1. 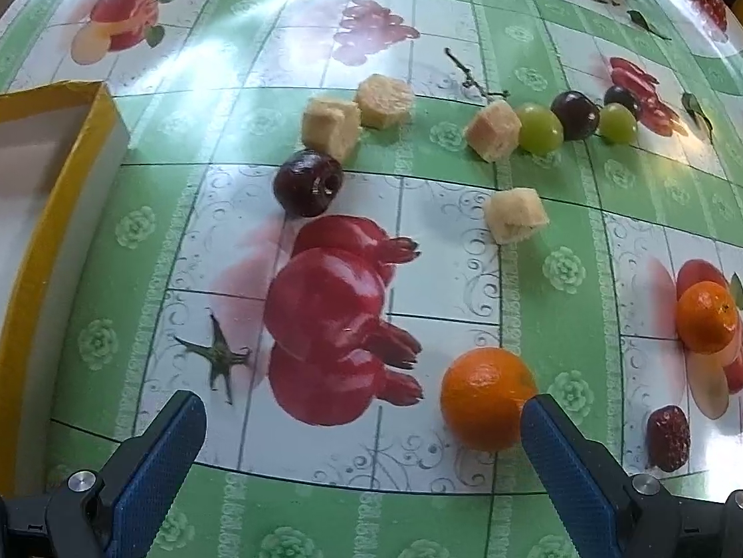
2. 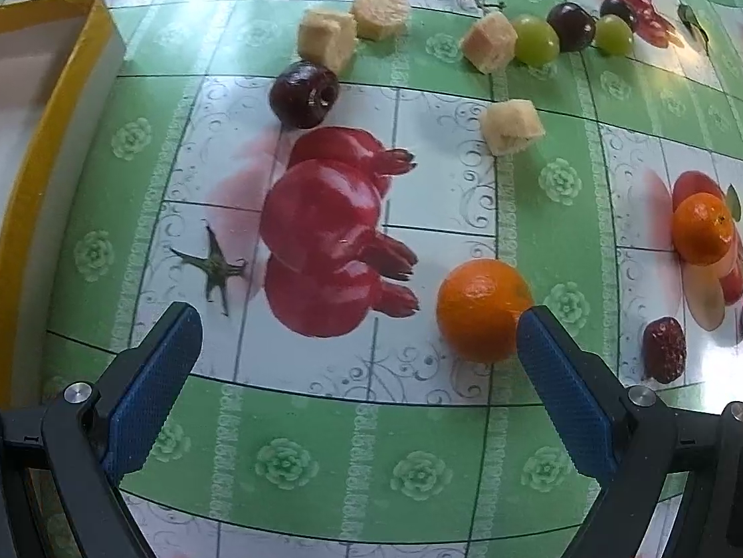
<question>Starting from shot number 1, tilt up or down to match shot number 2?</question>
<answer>down</answer>
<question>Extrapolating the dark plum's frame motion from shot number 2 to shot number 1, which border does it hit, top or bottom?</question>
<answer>bottom</answer>
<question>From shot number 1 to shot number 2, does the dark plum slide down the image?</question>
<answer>no</answer>
